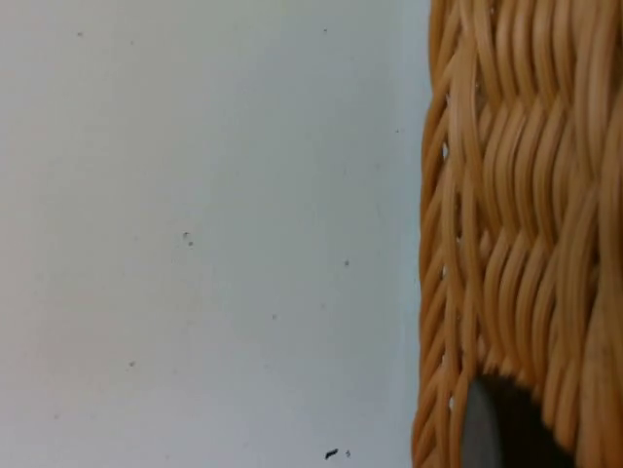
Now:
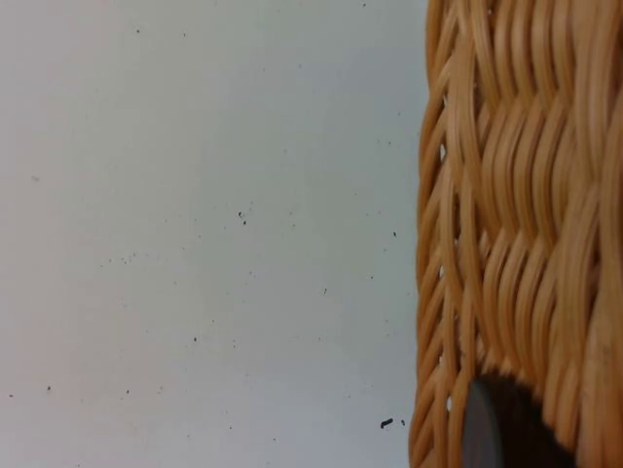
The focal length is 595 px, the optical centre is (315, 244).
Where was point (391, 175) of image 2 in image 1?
[350, 202]
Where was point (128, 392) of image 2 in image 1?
[49, 425]
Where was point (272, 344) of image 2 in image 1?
[213, 375]
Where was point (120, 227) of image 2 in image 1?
[54, 242]
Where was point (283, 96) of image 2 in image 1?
[245, 112]
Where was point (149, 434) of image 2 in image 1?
out of view
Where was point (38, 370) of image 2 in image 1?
out of view
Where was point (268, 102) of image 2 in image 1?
[228, 117]
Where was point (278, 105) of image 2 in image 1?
[239, 121]
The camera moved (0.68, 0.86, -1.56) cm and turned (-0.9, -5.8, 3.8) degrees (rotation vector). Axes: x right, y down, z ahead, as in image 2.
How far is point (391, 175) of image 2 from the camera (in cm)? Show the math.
Same point in image 1: (350, 202)
Lens distortion: small
With the camera's turn undone = (350, 202) rotated by (0.9, 5.8, -3.8) degrees = (408, 188)
Shift in x = 408 - 391 = 17 px
Pixels from centre = 408 - 315 = 93 px
Depth = (focal length * move right - pixels from centre * move ahead) / shift = (595 * 0.68 - 93 * (-1.56)) / 17 = (404.6 - (-145.08)) / 17 = 549.68 / 17 = 32.3 cm
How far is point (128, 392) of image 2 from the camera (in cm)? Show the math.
Same point in image 1: (49, 425)
Lens distortion: small
With the camera's turn undone = (49, 425) rotated by (0.9, 5.8, -3.8) degrees = (131, 423)
Shift in y = 423 - 392 = 31 px
Pixels from centre = 423 - 244 = 179 px
Depth = (focal length * move down - pixels from centre * move ahead) / shift = (595 * 0.86 - 179 * (-1.56)) / 31 = (511.7 - (-279.24)) / 31 = 790.94 / 31 = 25.5 cm
